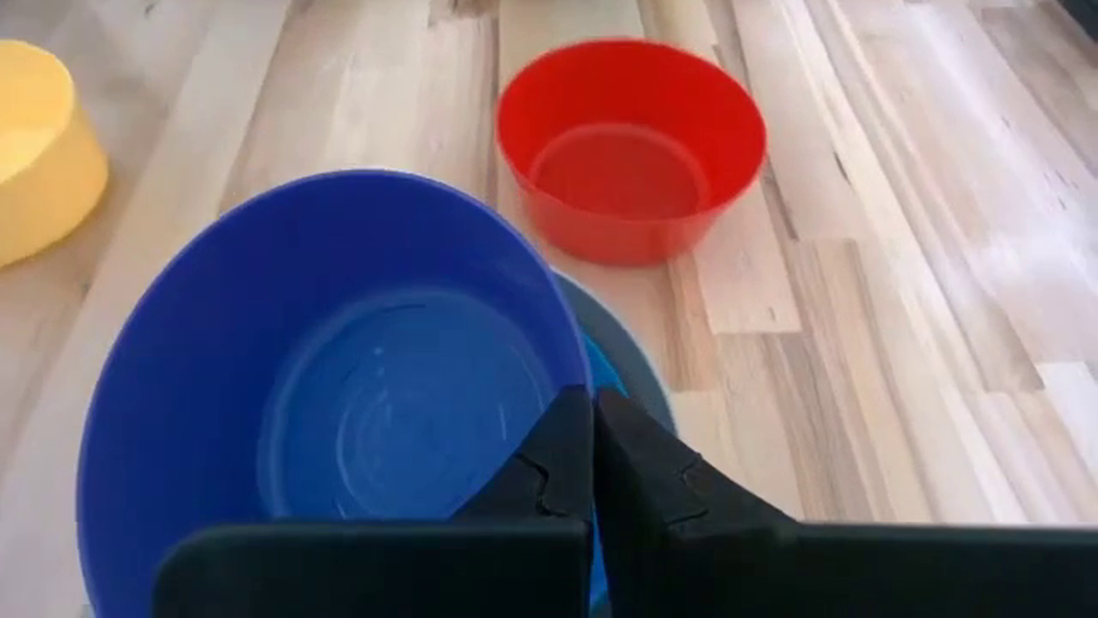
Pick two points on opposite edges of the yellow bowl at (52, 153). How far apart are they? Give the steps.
True span ≈ 8.6 cm
Edges: (54, 57), (54, 241)
Apparent span = 241 − 57 = 184 px
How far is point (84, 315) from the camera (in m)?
0.24
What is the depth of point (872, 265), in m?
0.26
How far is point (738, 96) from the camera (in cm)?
25.9
